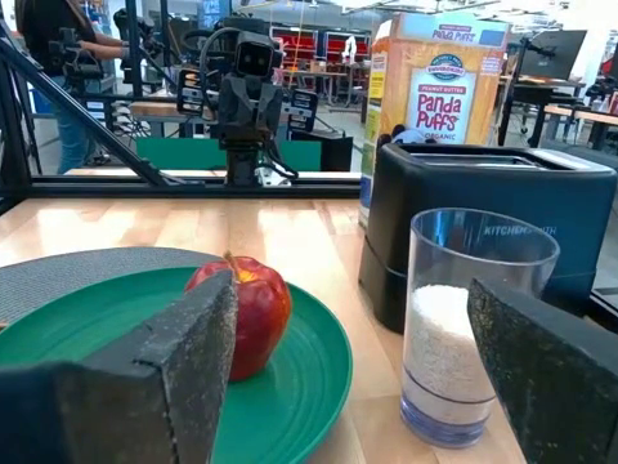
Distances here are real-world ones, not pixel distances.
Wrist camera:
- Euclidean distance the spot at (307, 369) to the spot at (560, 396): 264 mm
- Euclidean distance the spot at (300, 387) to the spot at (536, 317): 251 mm
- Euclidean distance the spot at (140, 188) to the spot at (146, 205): 50 mm
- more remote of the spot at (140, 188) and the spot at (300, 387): the spot at (140, 188)
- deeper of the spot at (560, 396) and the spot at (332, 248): the spot at (332, 248)
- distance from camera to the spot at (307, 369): 324 mm
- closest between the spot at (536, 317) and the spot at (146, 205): the spot at (536, 317)
